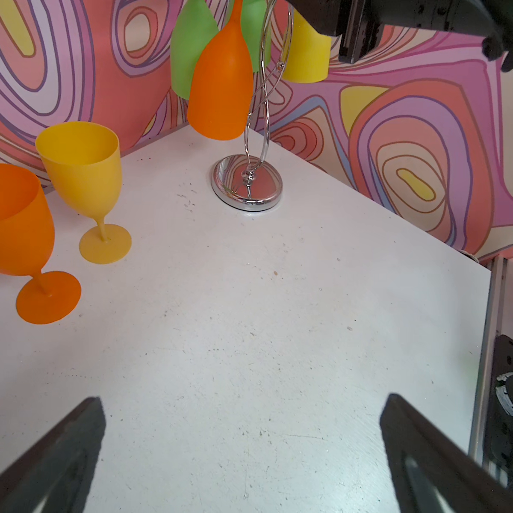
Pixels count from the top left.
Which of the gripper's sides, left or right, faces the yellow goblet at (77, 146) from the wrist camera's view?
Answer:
left
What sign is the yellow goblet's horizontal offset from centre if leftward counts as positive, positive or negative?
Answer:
positive
